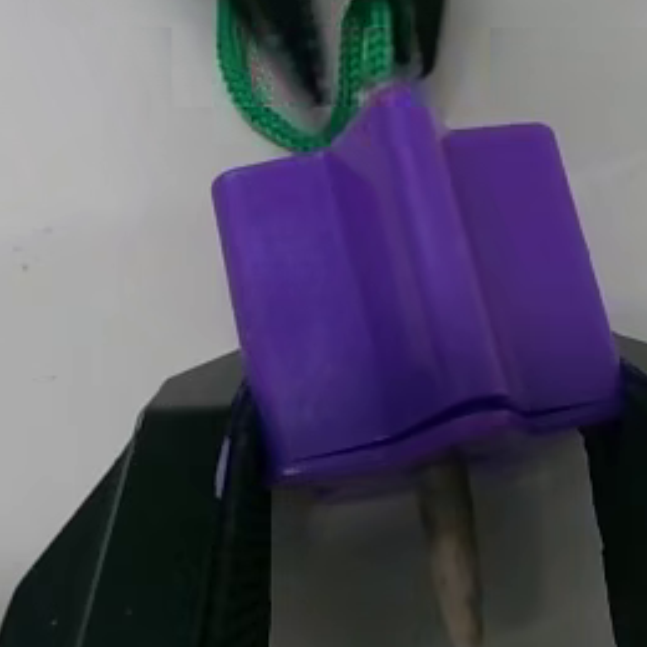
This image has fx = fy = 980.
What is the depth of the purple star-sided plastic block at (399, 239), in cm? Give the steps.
Real size ≈ 2.9 cm
Edge pixels: (366, 103), (452, 448)
Apparent size = √((452 − 366)² + (448 − 103)²) = 356 px
Depth = focal length × real size / apparent size = 980 × 2.9 / 356 = 8.0 cm
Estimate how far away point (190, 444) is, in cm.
7.4
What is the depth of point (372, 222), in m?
0.08
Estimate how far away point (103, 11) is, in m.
0.12
